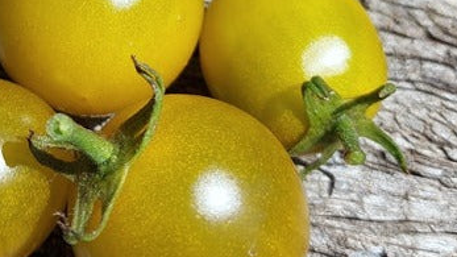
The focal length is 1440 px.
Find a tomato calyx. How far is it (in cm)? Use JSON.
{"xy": [98, 158], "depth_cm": 15.0}
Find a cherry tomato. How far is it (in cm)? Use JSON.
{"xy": [200, 227], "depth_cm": 15.4}
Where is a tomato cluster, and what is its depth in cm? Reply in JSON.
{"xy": [156, 154], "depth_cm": 15.6}
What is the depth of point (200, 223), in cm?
15.4
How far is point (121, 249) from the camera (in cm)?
15.5
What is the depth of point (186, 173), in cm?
15.5
